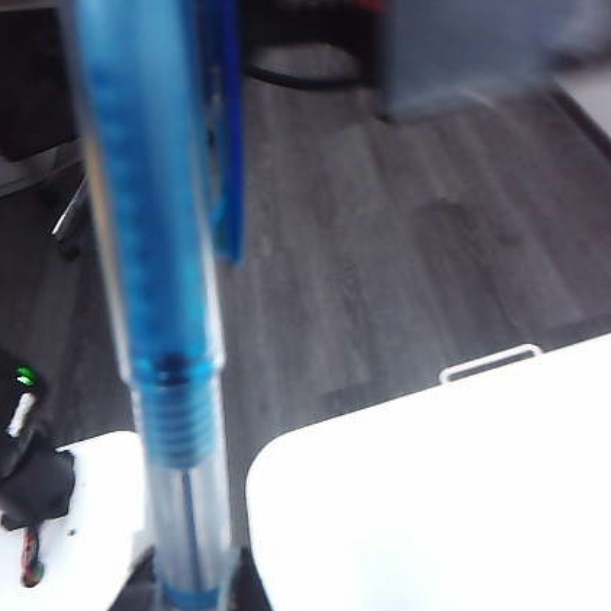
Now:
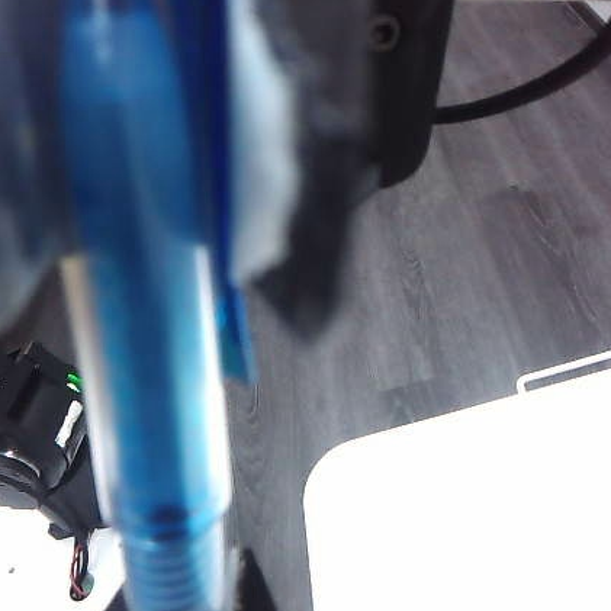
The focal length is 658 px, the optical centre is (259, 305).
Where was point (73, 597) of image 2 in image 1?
[25, 584]
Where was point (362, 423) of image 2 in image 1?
[302, 424]
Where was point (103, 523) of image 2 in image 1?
[56, 511]
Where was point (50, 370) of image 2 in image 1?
[1, 364]
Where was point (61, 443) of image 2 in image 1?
[13, 433]
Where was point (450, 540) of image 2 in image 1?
[383, 515]
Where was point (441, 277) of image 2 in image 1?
[377, 284]
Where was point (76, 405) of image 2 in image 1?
[26, 397]
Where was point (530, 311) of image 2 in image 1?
[459, 315]
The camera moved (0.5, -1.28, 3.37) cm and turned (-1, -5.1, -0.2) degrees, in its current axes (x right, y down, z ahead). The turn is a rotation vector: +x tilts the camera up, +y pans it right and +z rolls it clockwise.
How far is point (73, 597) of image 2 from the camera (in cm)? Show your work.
In image 1: (25, 584)
Lens distortion: small
Without the rotation = (25, 584) rotated by (1, 5.1, 0.2) degrees = (90, 563)
Disparity in y = 563 − 597 = -34 px
Pixels from centre = 563 − 305 = 258 px
Depth = (focal length × move down − pixels from centre × move ahead) / disparity = (658 × (-1.28) − 258 × 3.37) / (-34) = (-842.24 − 869.46) / (-34) = -1711.7 / (-34) = 50.3 cm
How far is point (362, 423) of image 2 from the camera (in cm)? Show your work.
In image 1: (302, 424)
Lens distortion: small
Without the rotation = (302, 424) rotated by (1, 5.1, 0.2) degrees = (361, 414)
Disparity in y = 414 − 423 = -9 px, too small to triangulate
Estimated depth ≈ 139.3 cm
